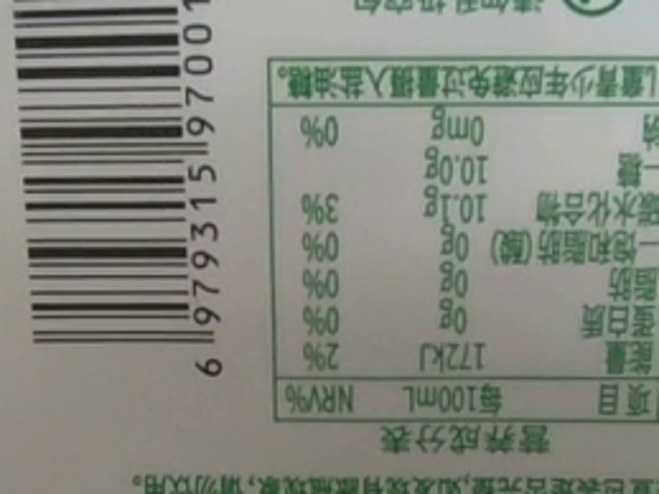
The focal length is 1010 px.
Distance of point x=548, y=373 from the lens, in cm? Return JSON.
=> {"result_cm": 7.1}
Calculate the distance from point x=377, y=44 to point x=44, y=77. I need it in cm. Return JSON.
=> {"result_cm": 2.3}
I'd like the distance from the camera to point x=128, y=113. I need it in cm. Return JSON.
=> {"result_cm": 7.0}
